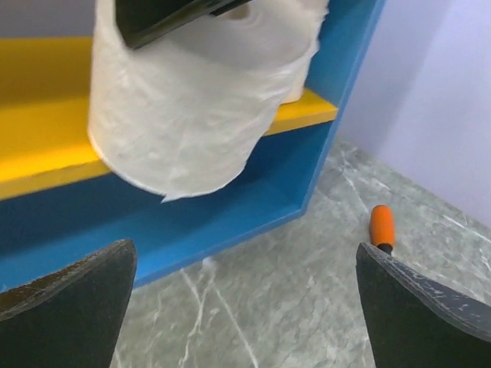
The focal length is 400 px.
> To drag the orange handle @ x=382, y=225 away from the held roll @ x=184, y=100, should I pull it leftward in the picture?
no
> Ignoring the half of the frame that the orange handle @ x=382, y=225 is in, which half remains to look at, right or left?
left
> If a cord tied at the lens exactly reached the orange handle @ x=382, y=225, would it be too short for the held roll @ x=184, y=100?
no
